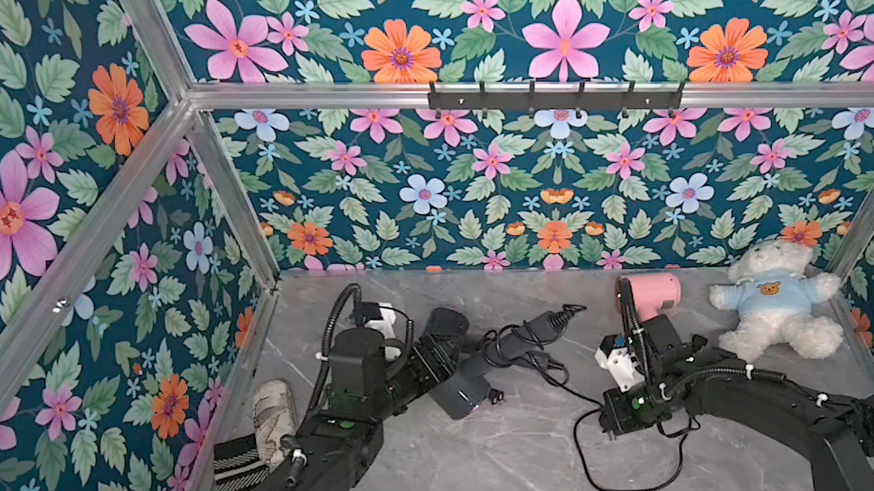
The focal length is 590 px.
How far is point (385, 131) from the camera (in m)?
1.01
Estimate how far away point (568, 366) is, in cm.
106.7
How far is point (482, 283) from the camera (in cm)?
121.6
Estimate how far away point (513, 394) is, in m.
1.04
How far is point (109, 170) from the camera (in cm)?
81.3
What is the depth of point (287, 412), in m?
0.98
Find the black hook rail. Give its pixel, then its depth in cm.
(482, 101), 93.4 cm
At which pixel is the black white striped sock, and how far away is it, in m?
(230, 455), 0.962 m
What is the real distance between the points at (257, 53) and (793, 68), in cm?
83.1
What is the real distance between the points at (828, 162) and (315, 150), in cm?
91.4
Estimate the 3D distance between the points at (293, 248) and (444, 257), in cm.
30.7
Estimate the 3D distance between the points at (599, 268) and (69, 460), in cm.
94.5
